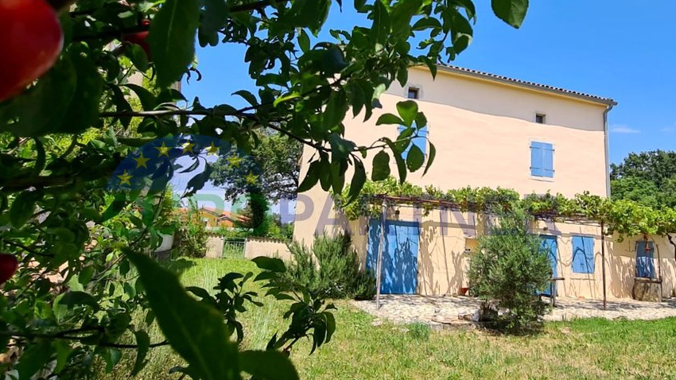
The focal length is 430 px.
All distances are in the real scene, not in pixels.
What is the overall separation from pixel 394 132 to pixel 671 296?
885 cm

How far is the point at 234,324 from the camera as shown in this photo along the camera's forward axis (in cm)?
105

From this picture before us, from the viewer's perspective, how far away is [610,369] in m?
4.77

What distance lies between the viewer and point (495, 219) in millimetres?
9272

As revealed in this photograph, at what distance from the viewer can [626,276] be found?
34.9ft

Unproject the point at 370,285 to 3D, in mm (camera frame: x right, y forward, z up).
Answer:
(646, 8733, -1910)

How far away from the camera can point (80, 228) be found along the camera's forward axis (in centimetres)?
100

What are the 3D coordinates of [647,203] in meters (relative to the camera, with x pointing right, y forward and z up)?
(13.93, 19.63, -0.59)

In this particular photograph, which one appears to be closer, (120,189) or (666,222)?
(120,189)

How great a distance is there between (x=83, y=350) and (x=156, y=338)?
9.45 feet

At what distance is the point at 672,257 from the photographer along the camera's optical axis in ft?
37.2

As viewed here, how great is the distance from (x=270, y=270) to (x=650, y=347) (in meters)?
6.65

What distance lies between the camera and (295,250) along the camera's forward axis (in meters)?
8.90

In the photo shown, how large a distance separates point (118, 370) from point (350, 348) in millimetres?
2744

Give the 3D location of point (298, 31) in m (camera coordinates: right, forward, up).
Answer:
(-0.11, 1.16, 0.43)

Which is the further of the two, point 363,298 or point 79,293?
point 363,298

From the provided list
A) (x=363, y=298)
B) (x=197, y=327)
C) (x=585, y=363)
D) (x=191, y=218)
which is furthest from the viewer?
(x=363, y=298)

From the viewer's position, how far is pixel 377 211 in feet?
28.9

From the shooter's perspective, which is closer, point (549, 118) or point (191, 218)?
point (191, 218)

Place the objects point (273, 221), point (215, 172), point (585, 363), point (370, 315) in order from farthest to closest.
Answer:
point (273, 221), point (370, 315), point (585, 363), point (215, 172)

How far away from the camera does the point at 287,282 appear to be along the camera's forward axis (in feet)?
3.70

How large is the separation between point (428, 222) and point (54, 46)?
9540 millimetres

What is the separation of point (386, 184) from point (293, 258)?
2587 millimetres
